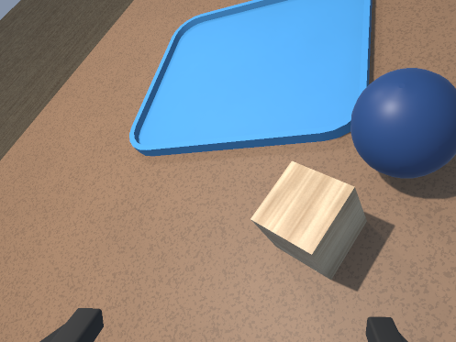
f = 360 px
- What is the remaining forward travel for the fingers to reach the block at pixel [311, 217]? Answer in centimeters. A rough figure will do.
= 9
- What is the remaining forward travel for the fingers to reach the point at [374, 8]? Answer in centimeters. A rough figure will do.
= 28
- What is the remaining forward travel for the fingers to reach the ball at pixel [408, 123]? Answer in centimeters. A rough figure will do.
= 10
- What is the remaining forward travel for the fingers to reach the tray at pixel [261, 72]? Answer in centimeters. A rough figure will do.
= 27
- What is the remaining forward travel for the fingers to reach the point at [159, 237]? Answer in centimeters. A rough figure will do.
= 17
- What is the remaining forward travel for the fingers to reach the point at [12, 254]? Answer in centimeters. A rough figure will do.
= 21
